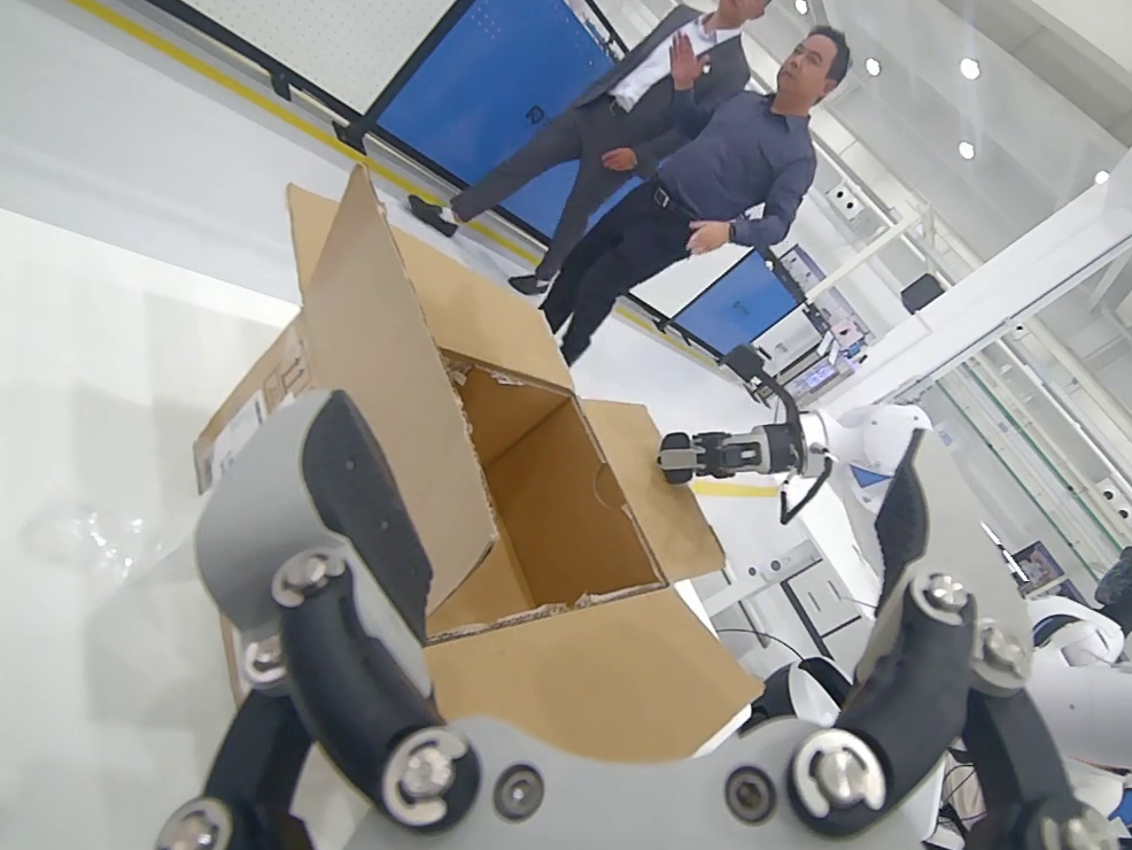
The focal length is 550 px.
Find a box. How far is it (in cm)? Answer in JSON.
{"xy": [542, 505], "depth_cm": 62.7}
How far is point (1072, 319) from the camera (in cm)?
548.3
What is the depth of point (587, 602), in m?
0.409
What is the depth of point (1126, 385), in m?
5.246
